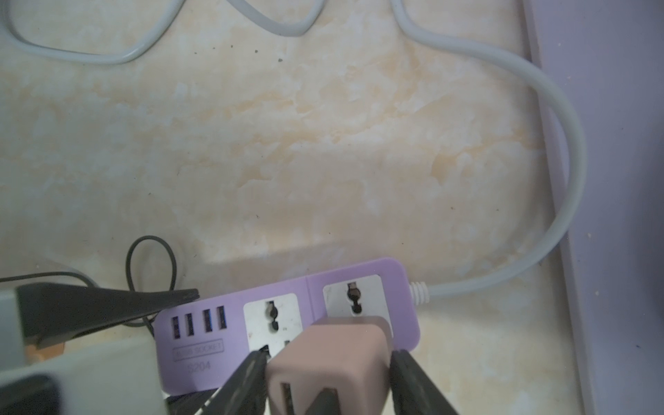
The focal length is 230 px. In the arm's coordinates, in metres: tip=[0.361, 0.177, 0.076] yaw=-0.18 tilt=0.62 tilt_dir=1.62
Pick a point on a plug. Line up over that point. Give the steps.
Plug: pixel (334, 344)
Going straight down, the gripper lands at: (330, 346)
Gap right in the picture ≈ 0.003 m
Gap up in the picture ≈ 0.005 m
Picture right, in the arm's axes = (cos(yaw), sin(yaw)) = (cos(-0.18), sin(-0.18)) = (0.984, -0.179)
Picture up, in the arm's axes = (-sin(yaw), cos(yaw)) = (0.179, 0.984)
Move = gap right × picture right + gap up × picture up = 0.003 × (0.984, -0.179) + 0.005 × (0.179, 0.984) = (0.004, 0.004) m
New position = tip + move = (0.361, 0.177) + (0.004, 0.004) = (0.365, 0.181) m
Distance to move = √(0.004² + 0.004²) = 0.006 m
Lined up to begin with (within 0.02 m)? 0.006 < 0.02, so yes
